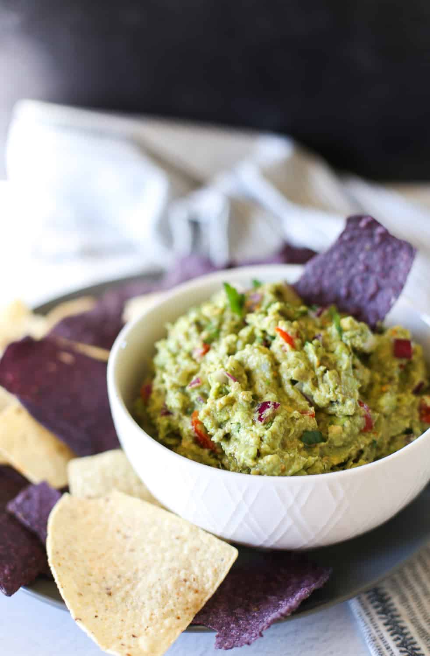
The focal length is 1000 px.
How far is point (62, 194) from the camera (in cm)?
64.1
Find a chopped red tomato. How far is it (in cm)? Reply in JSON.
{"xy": [202, 432], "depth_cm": 39.0}
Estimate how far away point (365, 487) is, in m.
0.375
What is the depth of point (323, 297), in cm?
44.1
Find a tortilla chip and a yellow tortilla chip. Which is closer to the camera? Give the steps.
Tortilla chip: at (259, 596), depth ≈ 38.5 cm
Yellow tortilla chip: at (106, 476), depth ≈ 43.4 cm
Comparison: 38.5 < 43.4
Closer to the camera: tortilla chip
